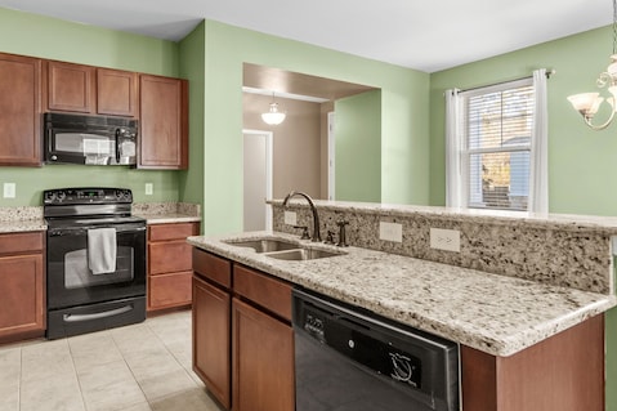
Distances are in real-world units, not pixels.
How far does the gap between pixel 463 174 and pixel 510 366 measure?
4688mm

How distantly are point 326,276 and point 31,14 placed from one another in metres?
3.60

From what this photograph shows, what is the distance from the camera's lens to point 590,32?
4133 mm

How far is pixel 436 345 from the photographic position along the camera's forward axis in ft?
3.32

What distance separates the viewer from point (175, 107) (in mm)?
3731

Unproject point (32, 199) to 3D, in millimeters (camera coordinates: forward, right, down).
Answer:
(3251, -2480, -56)

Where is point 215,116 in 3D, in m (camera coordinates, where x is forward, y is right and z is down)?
(3.57, -0.89, -0.85)

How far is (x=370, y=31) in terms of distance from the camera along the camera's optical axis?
13.0 ft

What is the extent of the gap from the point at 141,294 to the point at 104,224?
694 mm

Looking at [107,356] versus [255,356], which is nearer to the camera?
[255,356]

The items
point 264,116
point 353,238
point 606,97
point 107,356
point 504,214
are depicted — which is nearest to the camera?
point 504,214

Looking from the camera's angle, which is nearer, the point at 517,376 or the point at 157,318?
the point at 517,376

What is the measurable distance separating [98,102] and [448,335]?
344 centimetres

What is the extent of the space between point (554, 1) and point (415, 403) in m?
3.73

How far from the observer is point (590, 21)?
3.91m

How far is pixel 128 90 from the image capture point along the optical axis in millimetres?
3440

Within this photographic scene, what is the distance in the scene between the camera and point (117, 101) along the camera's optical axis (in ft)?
11.1

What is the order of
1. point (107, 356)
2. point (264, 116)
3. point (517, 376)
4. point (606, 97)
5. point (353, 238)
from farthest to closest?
point (264, 116)
point (606, 97)
point (107, 356)
point (353, 238)
point (517, 376)

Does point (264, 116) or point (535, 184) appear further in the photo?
point (264, 116)

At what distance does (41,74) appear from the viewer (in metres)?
2.98

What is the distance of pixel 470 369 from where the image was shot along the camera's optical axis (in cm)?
99

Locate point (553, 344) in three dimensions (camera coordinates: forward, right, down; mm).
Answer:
(1156, 655, 373)

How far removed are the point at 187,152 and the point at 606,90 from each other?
417 cm
